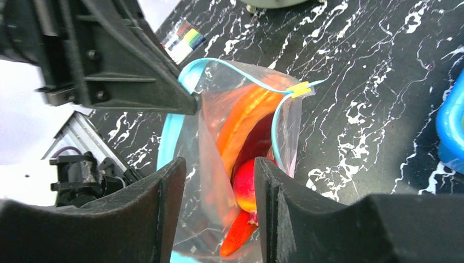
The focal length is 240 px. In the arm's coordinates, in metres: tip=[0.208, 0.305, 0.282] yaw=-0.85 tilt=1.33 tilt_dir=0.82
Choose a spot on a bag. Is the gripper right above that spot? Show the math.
Bag: at (242, 128)
Where the gripper would land: (292, 209)
Offset right in the picture: about -0.020 m
Offset up in the picture: about 0.073 m
Picture right, in the arm's axes = (cos(yaw), sin(yaw)) = (cos(-0.85), sin(-0.85)) = (0.660, -0.751)
Picture up, in the arm's axes = (-sin(yaw), cos(yaw)) = (0.751, 0.660)
Move = offset right * picture right + offset up * picture up = -0.020 * (0.660, -0.751) + 0.073 * (0.751, 0.660) = (0.042, 0.063) m
Target = tip + move = (0.208, 0.305) + (0.042, 0.063) = (0.250, 0.368) m
Distance to move = sqrt(0.042^2 + 0.063^2) = 0.076 m
Lined up (within 0.02 m)? 0.076 >= 0.02, so no
